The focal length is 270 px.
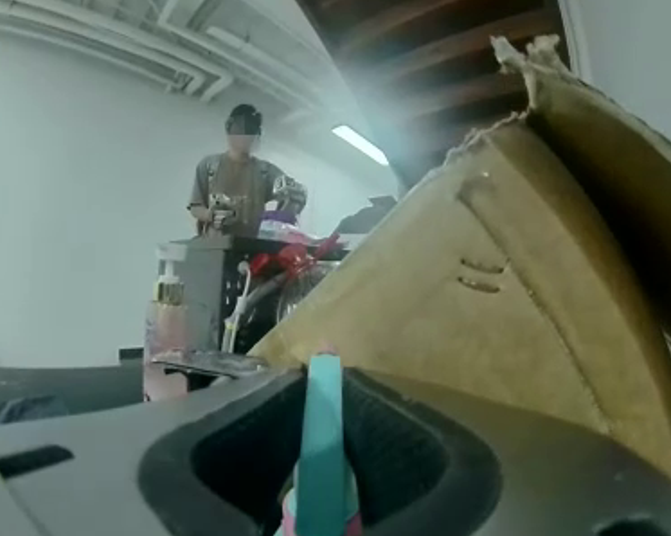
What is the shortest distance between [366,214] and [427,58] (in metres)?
0.977

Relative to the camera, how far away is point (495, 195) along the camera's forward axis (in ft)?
0.272

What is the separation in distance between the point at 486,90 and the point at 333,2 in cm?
97.9

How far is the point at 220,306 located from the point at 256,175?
3.408ft

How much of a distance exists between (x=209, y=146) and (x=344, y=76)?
1366 millimetres

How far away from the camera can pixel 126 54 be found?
1.391 meters

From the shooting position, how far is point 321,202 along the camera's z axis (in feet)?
9.595

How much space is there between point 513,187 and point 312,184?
9.533ft

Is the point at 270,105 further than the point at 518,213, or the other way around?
the point at 270,105

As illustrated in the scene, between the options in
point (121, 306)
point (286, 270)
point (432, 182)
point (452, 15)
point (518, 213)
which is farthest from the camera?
point (121, 306)

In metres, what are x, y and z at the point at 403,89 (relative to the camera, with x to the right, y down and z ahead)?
(0.439, -1.107, 1.459)

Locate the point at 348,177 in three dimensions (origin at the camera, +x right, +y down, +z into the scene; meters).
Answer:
(0.161, -1.121, 3.227)

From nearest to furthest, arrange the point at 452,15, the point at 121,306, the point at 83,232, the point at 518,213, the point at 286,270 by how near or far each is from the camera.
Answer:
the point at 518,213
the point at 286,270
the point at 452,15
the point at 83,232
the point at 121,306

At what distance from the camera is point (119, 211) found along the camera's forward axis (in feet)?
5.442

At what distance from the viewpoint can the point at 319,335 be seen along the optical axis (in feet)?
0.540

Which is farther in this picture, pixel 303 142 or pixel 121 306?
pixel 303 142

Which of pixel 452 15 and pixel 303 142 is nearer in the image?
pixel 452 15

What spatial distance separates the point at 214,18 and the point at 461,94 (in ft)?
5.835

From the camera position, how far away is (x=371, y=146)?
9.430 feet

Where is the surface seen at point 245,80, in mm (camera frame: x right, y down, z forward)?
(-738, -1537, 1853)

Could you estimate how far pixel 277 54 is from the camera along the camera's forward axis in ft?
5.795

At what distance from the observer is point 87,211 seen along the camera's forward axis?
1493mm

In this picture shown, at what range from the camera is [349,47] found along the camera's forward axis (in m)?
1.280
